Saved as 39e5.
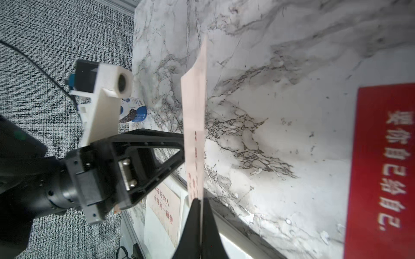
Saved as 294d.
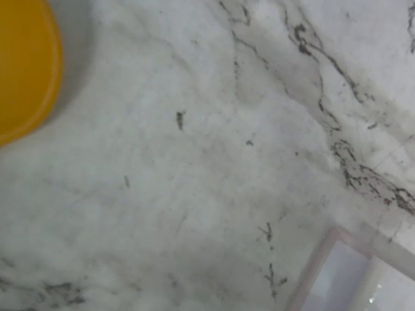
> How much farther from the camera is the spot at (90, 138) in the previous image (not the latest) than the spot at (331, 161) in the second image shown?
4 cm
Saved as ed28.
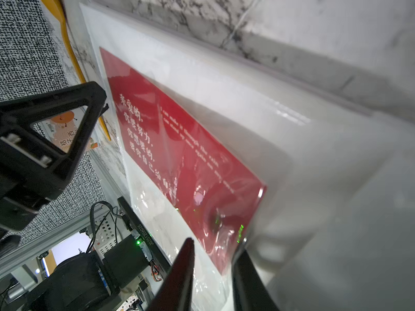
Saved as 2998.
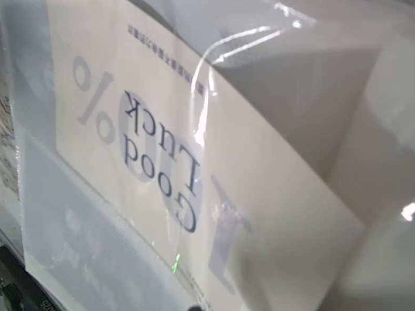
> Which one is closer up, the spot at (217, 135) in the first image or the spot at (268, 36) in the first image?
the spot at (268, 36) in the first image
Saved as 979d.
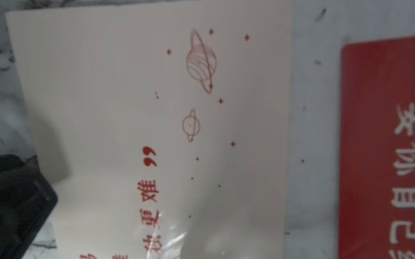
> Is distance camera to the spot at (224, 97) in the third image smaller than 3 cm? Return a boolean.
false
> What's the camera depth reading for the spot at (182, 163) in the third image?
approximately 11 cm
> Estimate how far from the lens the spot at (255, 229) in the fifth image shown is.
approximately 9 cm
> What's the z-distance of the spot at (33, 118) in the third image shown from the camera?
approximately 12 cm
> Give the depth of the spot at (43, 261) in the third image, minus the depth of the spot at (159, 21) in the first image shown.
22 cm
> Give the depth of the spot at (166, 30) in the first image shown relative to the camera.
approximately 33 cm
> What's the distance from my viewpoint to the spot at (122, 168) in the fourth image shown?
approximately 15 cm
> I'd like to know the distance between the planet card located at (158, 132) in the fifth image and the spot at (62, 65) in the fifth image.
approximately 4 cm
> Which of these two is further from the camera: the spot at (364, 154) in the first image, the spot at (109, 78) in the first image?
the spot at (109, 78) in the first image
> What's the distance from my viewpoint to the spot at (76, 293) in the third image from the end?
approximately 25 cm
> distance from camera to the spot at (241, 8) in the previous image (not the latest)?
approximately 9 cm
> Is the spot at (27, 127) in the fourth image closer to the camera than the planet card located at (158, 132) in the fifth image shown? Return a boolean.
false
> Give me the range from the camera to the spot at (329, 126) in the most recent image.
approximately 8 cm
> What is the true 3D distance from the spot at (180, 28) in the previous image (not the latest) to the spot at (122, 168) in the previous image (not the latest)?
approximately 6 cm
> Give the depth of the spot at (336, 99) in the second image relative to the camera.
approximately 10 cm
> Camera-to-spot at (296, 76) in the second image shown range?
approximately 10 cm
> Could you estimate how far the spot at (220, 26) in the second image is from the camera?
approximately 10 cm
